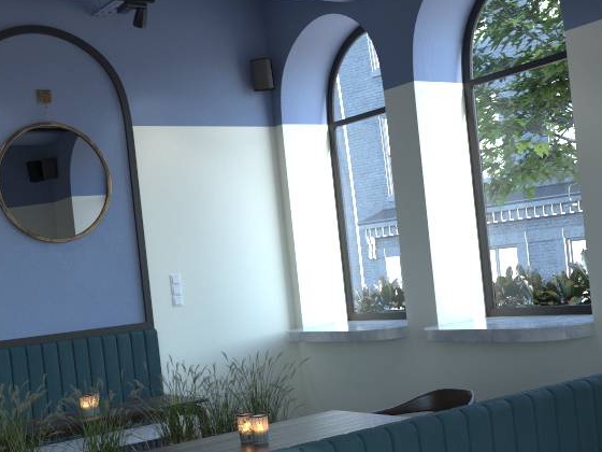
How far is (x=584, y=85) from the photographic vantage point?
17.9ft

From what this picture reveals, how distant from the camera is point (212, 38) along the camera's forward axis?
773 centimetres

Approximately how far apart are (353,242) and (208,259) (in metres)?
1.29

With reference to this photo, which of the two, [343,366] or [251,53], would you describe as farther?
[251,53]

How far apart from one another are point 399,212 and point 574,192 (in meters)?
1.25

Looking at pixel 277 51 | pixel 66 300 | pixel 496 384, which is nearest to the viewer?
pixel 496 384

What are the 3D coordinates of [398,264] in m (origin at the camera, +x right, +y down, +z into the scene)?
(0.78, 0.31, 7.58)

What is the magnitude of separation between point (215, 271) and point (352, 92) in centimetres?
187

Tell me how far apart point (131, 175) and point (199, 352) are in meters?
1.45

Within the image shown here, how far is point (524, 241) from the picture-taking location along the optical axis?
6.51 m

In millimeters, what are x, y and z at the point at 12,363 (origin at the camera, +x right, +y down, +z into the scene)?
(-1960, 932, 6457)

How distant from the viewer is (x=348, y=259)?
8.09 m

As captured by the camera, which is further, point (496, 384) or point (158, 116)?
point (158, 116)

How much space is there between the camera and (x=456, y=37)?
22.3 ft

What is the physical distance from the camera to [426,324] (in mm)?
6618

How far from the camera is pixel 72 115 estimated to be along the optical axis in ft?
22.9

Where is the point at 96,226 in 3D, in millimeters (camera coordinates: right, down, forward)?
(-1494, 7, 6994)

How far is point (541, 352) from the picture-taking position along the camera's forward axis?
579cm

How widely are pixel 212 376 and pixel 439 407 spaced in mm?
2948

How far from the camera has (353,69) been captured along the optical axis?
25.9 feet

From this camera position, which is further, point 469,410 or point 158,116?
point 158,116

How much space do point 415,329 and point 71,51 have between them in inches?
126

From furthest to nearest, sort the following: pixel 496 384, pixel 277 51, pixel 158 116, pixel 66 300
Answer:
pixel 277 51, pixel 158 116, pixel 66 300, pixel 496 384
